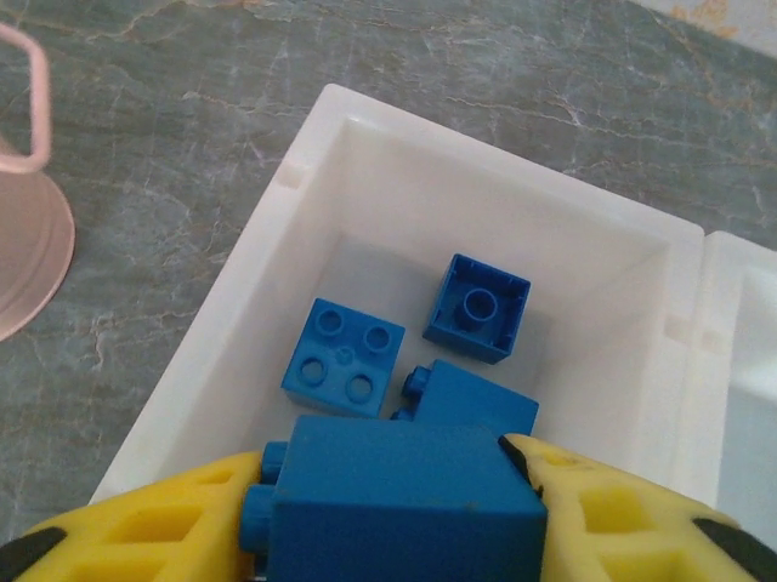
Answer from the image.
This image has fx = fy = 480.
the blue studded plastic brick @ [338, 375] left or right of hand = left
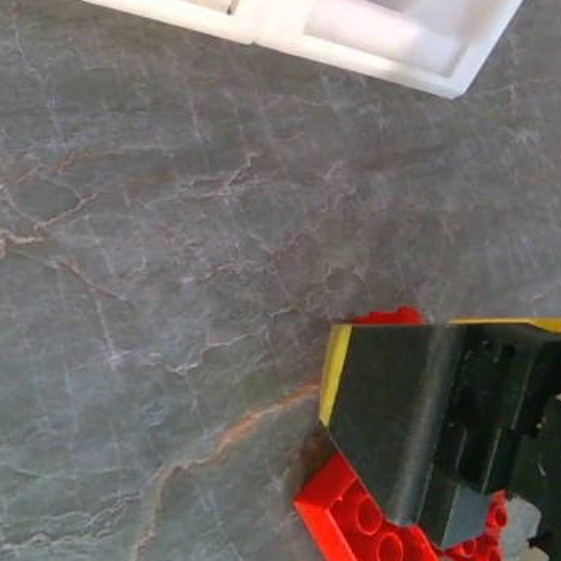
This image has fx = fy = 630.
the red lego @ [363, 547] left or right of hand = right
